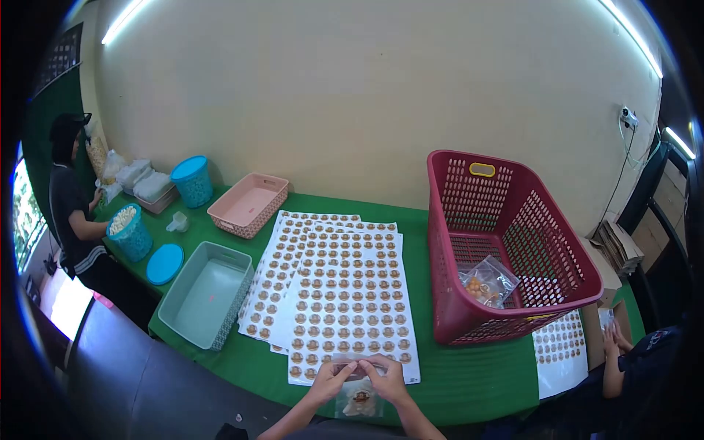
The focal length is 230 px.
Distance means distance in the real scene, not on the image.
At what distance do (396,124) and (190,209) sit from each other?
100.3 cm

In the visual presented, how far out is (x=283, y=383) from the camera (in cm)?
40.8

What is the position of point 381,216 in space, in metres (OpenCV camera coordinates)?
(0.090, 0.013, 0.864)

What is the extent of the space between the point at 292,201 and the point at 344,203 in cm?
22.6

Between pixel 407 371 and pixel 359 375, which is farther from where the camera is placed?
pixel 407 371

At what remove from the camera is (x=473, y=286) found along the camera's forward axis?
0.59 metres

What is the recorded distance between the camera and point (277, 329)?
516mm

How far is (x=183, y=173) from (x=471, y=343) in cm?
126.3

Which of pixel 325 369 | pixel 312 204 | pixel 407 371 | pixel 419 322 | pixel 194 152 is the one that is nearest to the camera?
pixel 325 369

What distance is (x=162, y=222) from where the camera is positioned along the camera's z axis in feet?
2.64

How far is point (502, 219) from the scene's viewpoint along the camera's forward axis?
2.438ft

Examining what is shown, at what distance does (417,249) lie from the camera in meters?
0.74

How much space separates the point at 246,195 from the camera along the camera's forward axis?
87.3cm

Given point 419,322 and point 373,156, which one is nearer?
point 419,322

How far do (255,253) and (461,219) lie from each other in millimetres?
752

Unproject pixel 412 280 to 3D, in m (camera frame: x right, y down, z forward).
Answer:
(0.171, 0.209, 0.664)

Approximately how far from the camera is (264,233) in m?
0.77

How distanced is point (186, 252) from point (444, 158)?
994 millimetres

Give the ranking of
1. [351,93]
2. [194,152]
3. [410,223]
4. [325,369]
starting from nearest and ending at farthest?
[325,369] → [351,93] → [410,223] → [194,152]

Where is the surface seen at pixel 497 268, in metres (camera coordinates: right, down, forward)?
(0.489, 0.193, 0.661)

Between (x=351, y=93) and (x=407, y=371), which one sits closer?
(x=407, y=371)

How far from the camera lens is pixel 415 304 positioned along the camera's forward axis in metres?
0.60

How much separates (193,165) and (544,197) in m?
1.41
